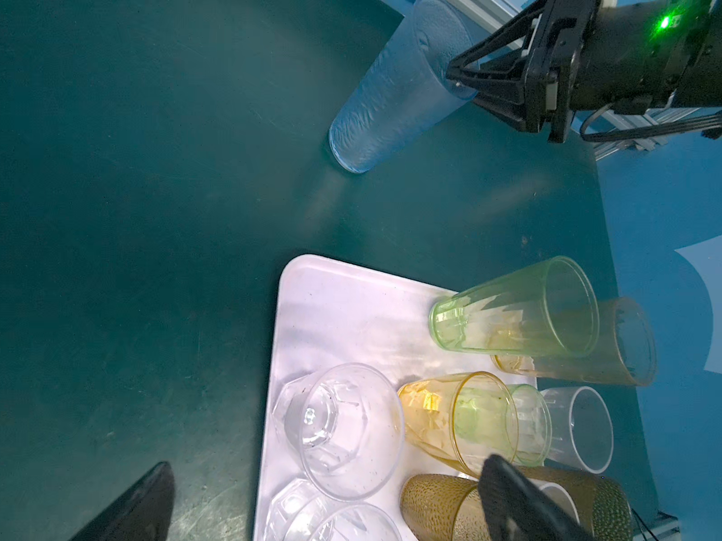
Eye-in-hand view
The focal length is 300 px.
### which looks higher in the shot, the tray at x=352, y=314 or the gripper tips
In the shot, the tray at x=352, y=314 appears higher than the gripper tips.

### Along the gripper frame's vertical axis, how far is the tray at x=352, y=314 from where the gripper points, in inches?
Go 3 in down.

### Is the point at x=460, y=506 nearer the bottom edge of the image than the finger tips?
Yes.

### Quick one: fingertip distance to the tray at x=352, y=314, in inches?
I estimate 9 in.

